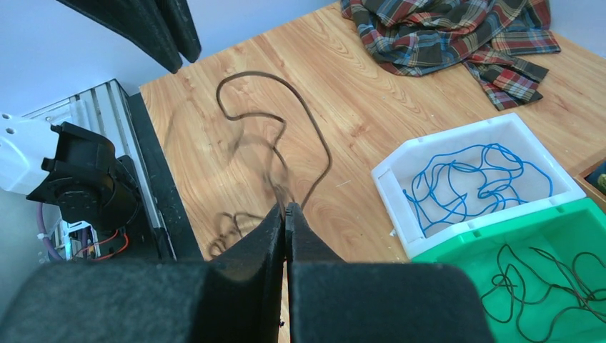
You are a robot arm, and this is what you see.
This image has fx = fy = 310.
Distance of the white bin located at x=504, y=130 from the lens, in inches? It's about 14.7 in away.
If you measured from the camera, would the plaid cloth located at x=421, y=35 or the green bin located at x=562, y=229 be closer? The green bin, by the look of it.
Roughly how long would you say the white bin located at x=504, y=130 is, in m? It's about 0.186 m long.
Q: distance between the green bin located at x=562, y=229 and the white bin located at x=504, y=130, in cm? Somewhere around 12.6 cm.
